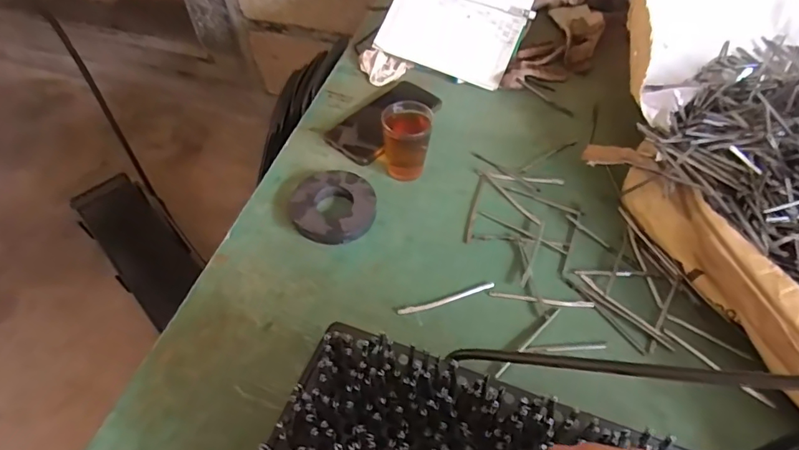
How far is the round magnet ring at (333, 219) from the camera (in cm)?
55.3
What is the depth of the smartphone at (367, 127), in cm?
65.4
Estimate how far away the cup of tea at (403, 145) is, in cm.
56.8
